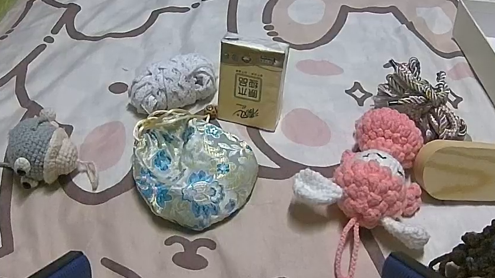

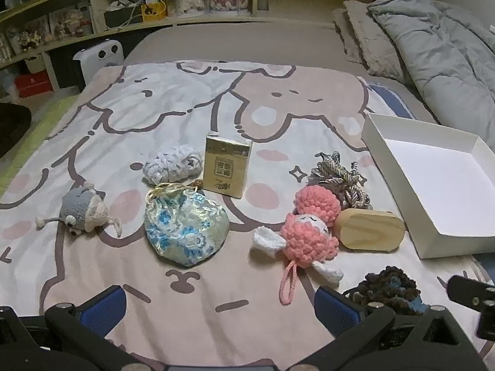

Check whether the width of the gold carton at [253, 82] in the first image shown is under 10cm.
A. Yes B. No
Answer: A
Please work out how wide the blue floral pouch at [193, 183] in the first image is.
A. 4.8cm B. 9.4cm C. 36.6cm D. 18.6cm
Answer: B
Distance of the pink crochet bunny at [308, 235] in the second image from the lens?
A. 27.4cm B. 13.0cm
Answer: A
